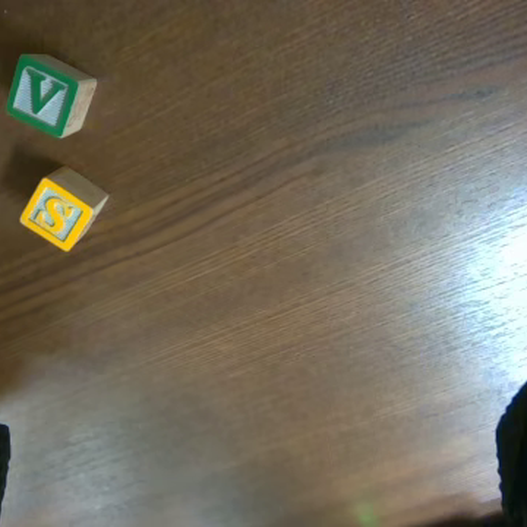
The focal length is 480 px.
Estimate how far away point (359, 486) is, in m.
0.364
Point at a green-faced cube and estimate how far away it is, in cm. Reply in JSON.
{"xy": [51, 88], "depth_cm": 22.5}
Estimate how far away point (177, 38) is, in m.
0.243
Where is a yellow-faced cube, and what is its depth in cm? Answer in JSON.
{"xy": [68, 199], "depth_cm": 24.8}
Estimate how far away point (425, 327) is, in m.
0.305
